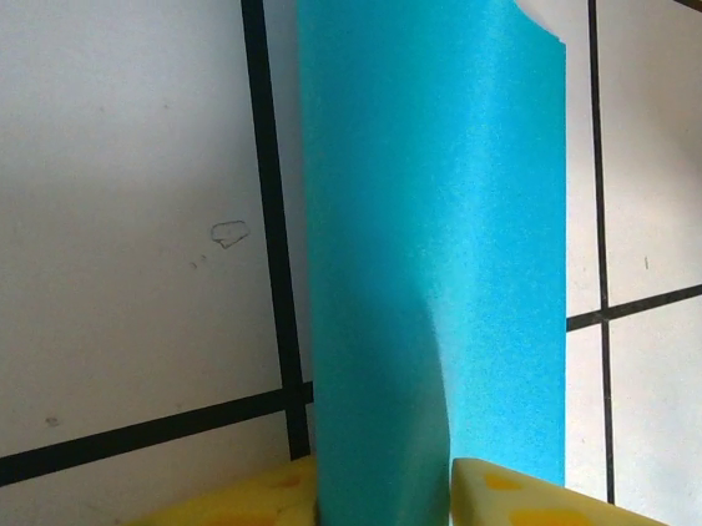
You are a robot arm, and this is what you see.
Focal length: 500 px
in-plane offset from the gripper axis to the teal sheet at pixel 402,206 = 0.2 cm right, then 4.9 cm up
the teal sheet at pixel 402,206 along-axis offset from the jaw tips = 1.6 cm
